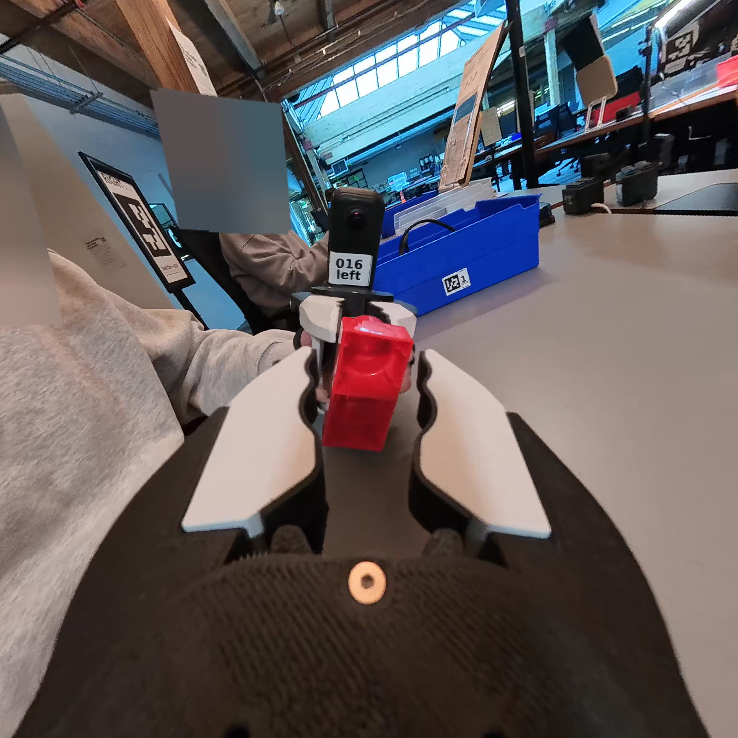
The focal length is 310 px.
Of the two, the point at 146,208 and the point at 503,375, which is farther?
the point at 146,208

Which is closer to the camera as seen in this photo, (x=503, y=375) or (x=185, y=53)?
(x=503, y=375)

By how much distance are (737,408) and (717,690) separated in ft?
0.51

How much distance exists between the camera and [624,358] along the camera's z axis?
25.6 centimetres

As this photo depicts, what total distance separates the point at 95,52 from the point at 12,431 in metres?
5.04

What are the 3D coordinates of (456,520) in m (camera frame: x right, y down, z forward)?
(0.019, 0.033, 0.067)

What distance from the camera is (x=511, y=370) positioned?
0.984ft

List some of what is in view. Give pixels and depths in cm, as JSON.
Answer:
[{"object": "blue bin", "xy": [459, 255], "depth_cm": 45.8}, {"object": "brick", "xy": [367, 383], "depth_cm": 13.8}, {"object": "table", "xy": [599, 359], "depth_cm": 26.8}]

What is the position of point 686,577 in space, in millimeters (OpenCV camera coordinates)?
(139, 91, 135)

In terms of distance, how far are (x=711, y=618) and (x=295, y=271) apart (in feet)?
3.73

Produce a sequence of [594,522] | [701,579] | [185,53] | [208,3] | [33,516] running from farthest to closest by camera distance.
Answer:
[208,3]
[185,53]
[33,516]
[701,579]
[594,522]

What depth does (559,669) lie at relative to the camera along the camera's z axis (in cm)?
4.2

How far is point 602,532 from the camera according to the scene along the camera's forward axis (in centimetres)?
6.3

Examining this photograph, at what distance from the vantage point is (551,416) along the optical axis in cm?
23.6

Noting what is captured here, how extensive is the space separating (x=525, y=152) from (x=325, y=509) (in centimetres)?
179.7

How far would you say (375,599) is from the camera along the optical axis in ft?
0.17

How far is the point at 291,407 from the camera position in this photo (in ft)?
0.31

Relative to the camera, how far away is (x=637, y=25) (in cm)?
432.5
